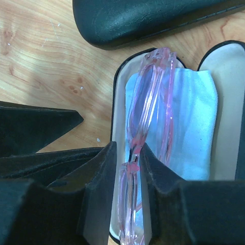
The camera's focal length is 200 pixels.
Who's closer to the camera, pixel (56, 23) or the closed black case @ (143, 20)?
The closed black case @ (143, 20)
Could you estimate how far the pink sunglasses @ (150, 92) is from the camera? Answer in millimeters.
~144 millimeters
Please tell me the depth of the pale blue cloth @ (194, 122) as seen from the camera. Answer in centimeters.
~13.7 centimeters
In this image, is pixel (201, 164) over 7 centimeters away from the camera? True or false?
True
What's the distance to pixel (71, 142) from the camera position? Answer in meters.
~0.198 meters
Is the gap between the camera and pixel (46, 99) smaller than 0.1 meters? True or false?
False
